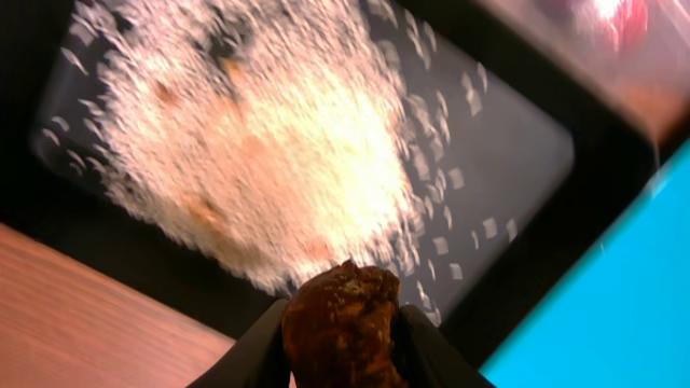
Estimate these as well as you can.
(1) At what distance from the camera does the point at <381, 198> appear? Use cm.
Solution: approx. 19.1 centimetres
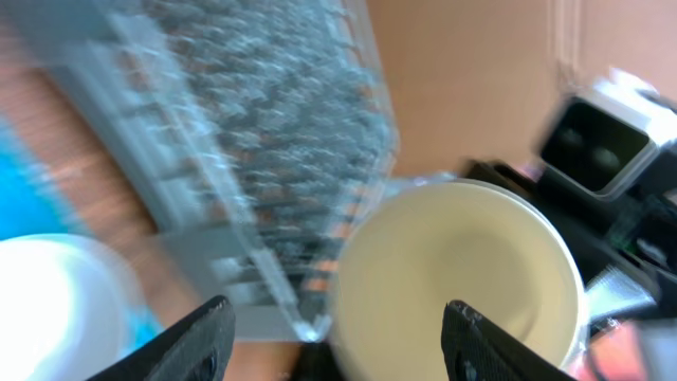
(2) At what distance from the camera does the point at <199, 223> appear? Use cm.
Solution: approx. 29.4 centimetres
